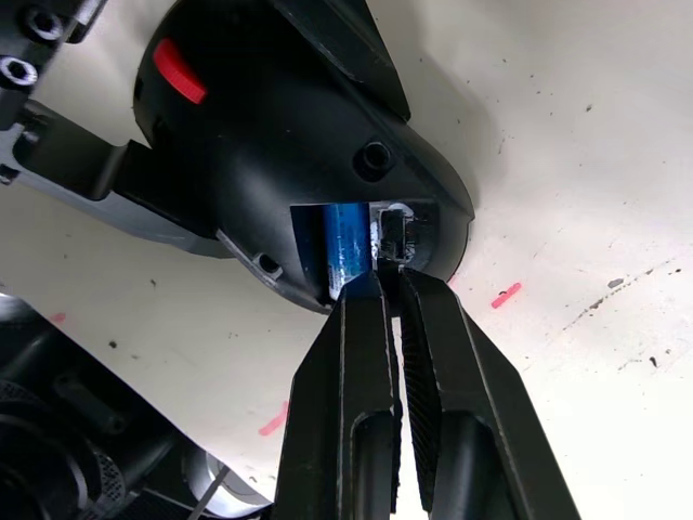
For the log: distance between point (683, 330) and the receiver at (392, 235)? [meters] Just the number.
0.096
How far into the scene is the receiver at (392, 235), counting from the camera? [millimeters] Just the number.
113
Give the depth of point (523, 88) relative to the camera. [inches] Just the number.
4.4
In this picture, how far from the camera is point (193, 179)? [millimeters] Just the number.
115
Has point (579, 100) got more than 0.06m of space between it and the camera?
Yes.
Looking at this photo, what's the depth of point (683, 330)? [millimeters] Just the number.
127
